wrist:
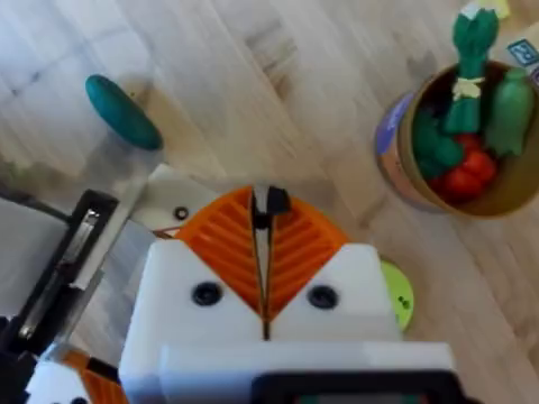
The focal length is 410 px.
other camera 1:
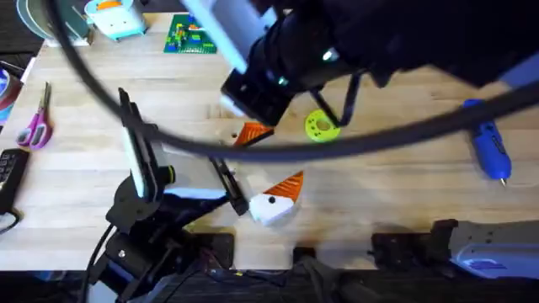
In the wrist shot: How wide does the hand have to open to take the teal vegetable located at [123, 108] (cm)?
3.5 cm.
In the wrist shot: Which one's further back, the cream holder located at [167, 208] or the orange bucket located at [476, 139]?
The orange bucket.
